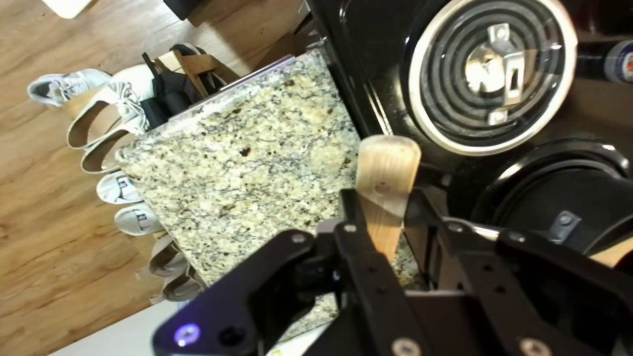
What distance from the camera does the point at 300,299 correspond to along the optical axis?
12.1cm

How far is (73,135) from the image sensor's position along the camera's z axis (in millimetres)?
787

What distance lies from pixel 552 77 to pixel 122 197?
84.2 cm

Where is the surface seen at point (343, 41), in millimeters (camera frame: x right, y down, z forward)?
(24, -137, 362)

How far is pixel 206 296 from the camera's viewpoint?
3.65 inches

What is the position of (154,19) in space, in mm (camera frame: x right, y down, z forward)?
(-517, -501, 1138)

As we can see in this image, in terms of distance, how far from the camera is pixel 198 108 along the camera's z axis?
0.423 meters

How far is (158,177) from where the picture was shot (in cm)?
44.1

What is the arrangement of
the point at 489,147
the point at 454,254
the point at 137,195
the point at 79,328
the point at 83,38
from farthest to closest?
the point at 79,328, the point at 83,38, the point at 137,195, the point at 489,147, the point at 454,254

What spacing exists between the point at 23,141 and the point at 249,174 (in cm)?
118.3

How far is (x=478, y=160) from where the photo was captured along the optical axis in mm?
428

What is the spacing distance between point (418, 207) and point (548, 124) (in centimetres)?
36.2

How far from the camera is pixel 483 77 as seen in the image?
0.381 metres

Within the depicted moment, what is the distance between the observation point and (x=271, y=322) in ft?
0.358

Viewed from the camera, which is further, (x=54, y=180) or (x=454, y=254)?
(x=54, y=180)

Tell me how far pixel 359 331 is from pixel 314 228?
41.1 centimetres

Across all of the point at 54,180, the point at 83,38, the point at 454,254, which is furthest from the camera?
the point at 54,180

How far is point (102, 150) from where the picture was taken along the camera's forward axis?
0.783 meters

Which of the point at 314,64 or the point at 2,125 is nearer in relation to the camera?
the point at 314,64

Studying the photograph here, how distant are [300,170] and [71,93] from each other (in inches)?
38.75

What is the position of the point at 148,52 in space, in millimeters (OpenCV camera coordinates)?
(-548, -406, 1167)

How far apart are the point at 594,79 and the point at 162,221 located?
0.546 meters

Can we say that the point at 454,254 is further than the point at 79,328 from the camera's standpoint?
No
